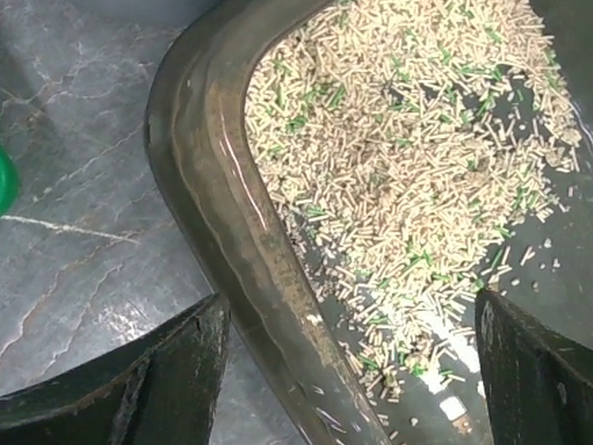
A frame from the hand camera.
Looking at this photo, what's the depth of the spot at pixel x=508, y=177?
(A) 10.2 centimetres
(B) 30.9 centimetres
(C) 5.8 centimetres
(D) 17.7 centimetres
B

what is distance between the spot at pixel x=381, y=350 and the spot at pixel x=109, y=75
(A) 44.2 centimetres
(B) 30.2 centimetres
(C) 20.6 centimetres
C

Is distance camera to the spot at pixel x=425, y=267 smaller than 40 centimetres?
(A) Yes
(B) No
A

